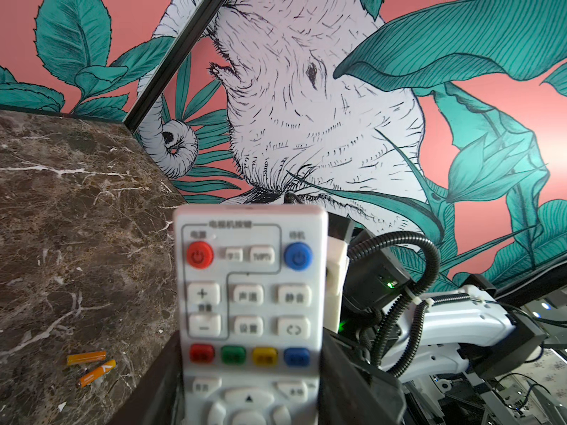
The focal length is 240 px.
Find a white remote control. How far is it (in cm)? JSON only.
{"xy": [250, 251], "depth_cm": 7.5}
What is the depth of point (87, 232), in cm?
41.4
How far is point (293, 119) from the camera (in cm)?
64.9
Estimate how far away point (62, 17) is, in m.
0.446
